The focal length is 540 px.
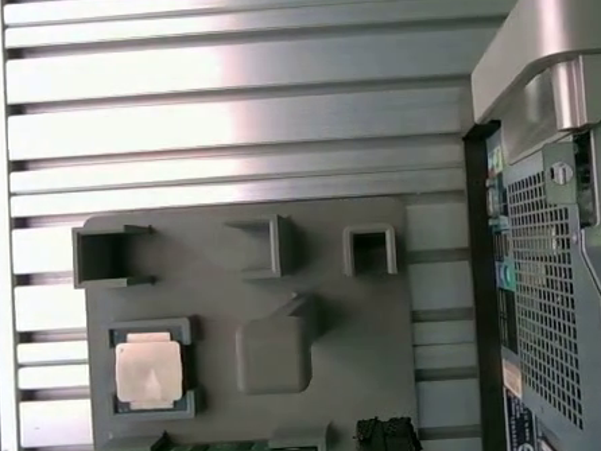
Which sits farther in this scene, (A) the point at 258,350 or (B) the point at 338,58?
(B) the point at 338,58

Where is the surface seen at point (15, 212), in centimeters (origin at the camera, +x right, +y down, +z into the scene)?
(-19.8, -0.9, 39.1)

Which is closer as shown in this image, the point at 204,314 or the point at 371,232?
the point at 371,232

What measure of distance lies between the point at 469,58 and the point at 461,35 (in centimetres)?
1.7

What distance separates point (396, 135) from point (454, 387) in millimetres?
174

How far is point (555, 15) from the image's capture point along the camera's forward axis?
189mm

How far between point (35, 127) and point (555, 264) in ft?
1.15

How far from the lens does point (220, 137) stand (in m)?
0.38

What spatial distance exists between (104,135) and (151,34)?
0.256 ft

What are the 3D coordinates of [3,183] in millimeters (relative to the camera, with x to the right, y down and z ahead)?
(-207, -29, 392)

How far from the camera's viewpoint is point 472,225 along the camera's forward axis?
0.33 metres

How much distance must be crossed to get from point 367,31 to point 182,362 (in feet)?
0.83

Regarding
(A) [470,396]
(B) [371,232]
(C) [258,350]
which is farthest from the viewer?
(A) [470,396]

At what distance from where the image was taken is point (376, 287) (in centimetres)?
35.3

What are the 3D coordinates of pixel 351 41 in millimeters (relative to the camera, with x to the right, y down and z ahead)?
(35, -127, 367)

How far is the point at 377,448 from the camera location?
5.56 inches

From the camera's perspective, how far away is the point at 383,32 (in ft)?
1.20

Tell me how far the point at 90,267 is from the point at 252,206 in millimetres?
108

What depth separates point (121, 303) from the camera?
1.220 feet

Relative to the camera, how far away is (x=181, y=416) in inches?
13.83

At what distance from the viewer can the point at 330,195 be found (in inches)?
14.35

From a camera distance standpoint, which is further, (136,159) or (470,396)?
(136,159)

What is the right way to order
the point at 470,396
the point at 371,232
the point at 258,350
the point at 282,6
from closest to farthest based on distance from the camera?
the point at 258,350
the point at 371,232
the point at 470,396
the point at 282,6
